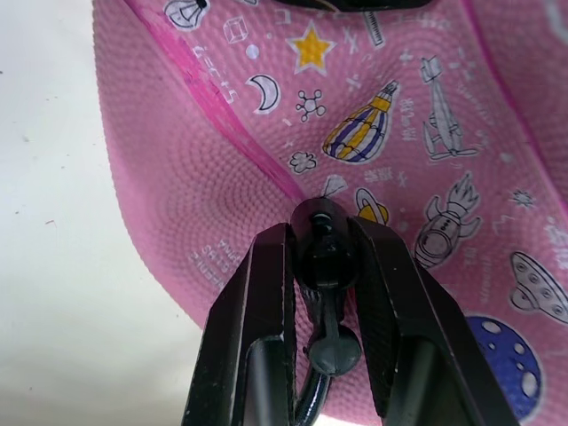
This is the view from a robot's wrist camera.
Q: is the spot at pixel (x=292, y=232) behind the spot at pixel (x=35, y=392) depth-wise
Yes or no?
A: no
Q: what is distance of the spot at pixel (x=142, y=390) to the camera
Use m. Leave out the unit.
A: 0.141
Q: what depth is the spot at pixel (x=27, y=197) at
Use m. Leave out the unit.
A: 0.129
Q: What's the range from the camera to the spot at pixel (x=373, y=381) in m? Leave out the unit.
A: 0.076
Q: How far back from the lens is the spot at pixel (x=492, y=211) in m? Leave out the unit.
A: 0.087
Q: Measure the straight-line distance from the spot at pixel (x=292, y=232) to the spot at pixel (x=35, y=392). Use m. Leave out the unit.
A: 0.123
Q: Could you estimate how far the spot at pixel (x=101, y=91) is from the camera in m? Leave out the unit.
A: 0.087
